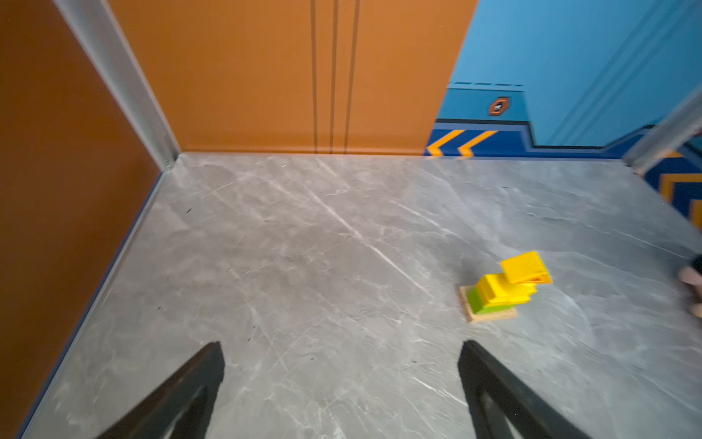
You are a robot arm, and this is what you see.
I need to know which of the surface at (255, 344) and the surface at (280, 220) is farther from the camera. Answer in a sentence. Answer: In terms of distance to the camera, between the surface at (255, 344) and the surface at (280, 220) the larger belongs to the surface at (280, 220).
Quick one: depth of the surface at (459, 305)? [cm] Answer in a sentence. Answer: From where the picture was taken, the surface at (459, 305) is about 38.5 cm away.
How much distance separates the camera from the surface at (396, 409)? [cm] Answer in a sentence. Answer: Relative to the camera, the surface at (396, 409) sits at a depth of 30.3 cm.
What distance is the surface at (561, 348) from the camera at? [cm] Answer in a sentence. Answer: The camera sees the surface at (561, 348) at a depth of 35.8 cm.
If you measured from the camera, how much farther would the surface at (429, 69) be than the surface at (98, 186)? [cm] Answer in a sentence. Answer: The depth of the surface at (429, 69) exceeds that of the surface at (98, 186) by 10.1 cm.
